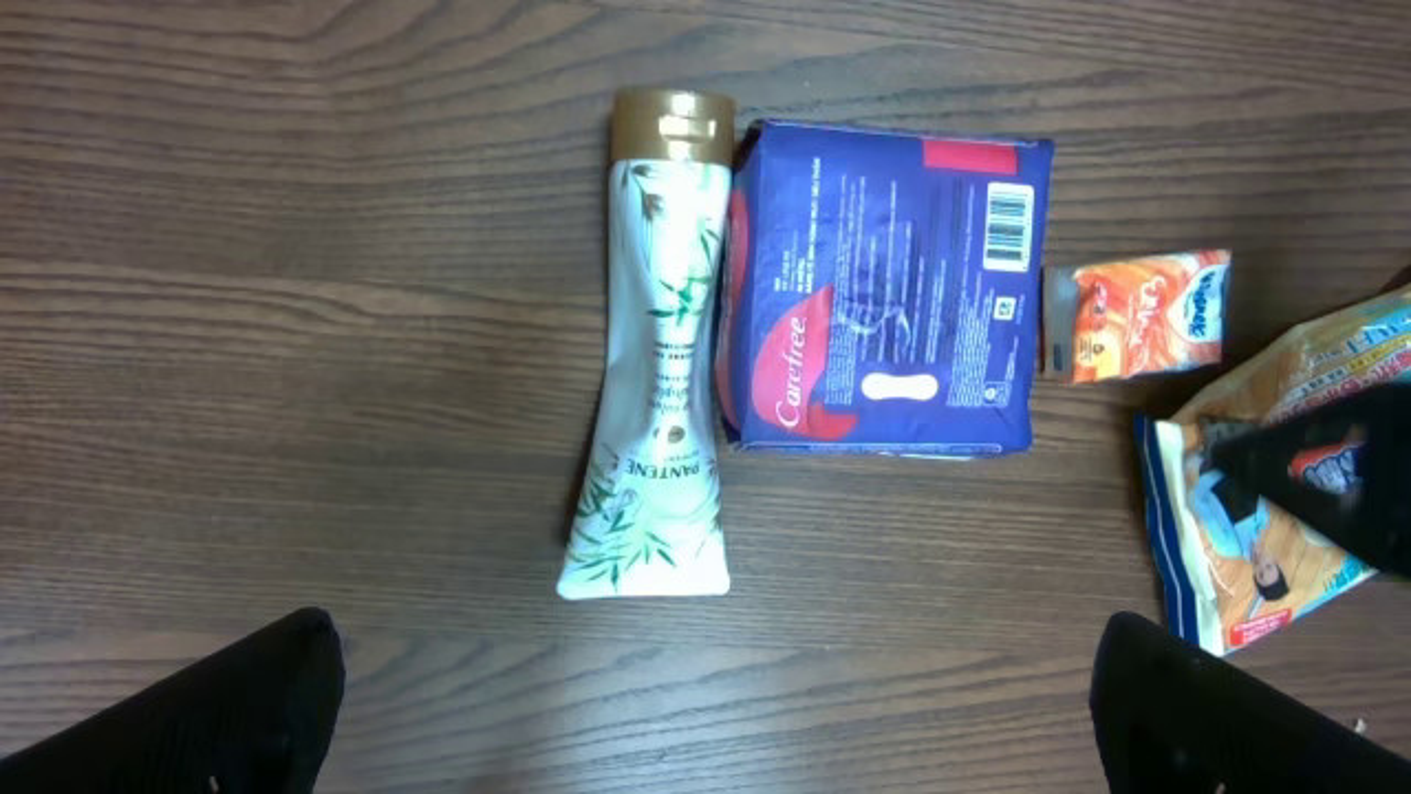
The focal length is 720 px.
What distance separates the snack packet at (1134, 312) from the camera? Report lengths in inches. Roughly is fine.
12
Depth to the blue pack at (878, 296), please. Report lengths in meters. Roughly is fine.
0.27
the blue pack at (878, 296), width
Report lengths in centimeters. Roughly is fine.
12
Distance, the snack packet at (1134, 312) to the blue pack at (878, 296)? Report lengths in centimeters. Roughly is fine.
13
